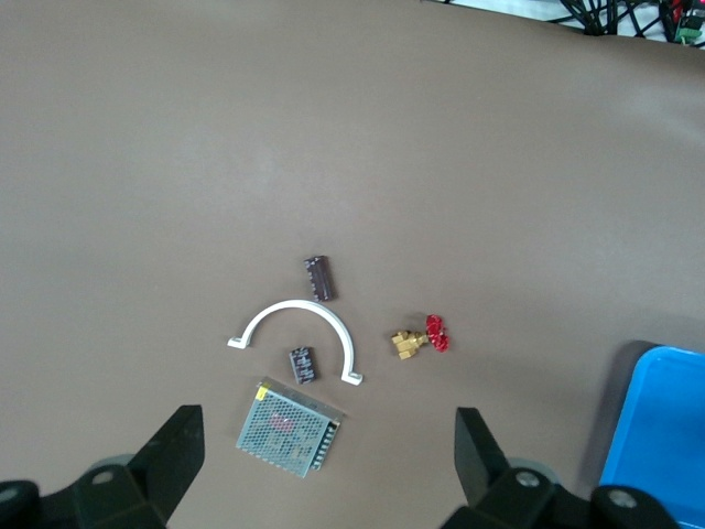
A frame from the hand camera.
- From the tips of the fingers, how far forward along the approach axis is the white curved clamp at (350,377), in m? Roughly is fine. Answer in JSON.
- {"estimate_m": 0.43}
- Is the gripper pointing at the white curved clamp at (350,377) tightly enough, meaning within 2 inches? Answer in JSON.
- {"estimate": false}
